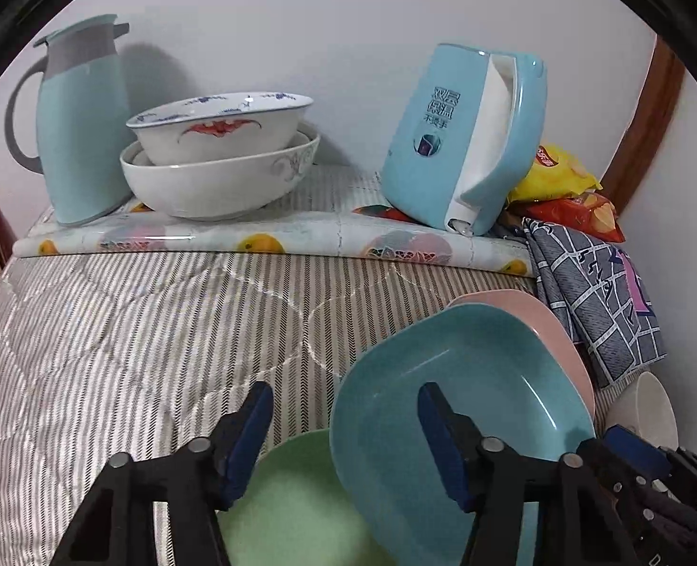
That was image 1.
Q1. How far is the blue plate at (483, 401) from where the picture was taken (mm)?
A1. 144

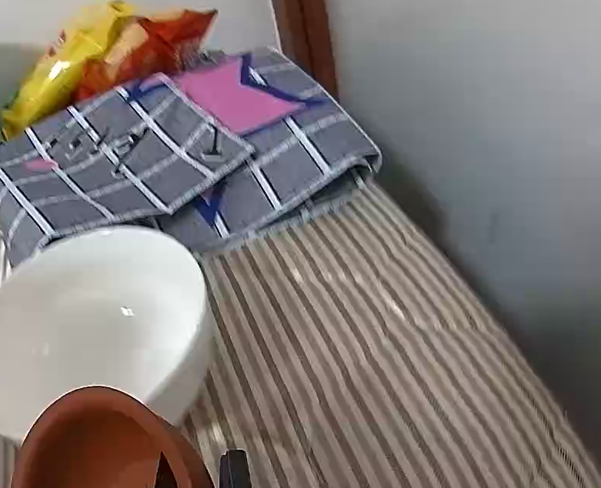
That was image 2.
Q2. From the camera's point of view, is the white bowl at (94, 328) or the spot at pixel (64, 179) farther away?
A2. spot at pixel (64, 179)

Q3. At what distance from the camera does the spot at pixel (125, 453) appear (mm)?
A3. 111

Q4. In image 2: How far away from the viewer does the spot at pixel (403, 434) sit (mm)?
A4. 200

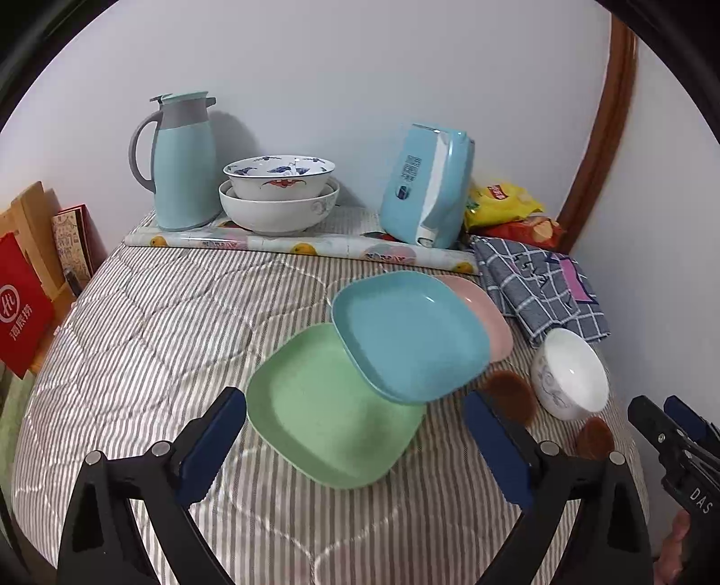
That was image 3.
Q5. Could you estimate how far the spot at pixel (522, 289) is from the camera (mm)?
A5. 331

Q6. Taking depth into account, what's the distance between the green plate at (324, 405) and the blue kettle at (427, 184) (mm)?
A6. 331

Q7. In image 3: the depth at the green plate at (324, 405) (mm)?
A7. 245

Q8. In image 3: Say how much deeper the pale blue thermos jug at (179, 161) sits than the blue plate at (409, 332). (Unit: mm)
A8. 43

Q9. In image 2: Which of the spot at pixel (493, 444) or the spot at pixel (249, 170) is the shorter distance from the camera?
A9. spot at pixel (493, 444)

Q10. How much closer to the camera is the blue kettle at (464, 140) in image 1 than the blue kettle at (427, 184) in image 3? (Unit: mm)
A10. 142

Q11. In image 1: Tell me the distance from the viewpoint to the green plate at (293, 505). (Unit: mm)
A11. 112

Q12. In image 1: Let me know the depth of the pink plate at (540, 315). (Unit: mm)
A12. 220

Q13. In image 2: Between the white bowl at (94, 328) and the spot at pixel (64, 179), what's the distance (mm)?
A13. 137

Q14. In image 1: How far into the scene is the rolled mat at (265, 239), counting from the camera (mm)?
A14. 223

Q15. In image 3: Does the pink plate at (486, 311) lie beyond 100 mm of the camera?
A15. Yep

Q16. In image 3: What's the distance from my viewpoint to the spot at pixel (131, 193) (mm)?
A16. 444

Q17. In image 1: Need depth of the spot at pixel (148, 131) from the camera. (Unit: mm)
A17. 164

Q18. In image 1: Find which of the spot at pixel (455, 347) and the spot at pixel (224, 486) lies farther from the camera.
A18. spot at pixel (455, 347)

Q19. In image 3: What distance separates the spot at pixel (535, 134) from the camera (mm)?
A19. 414

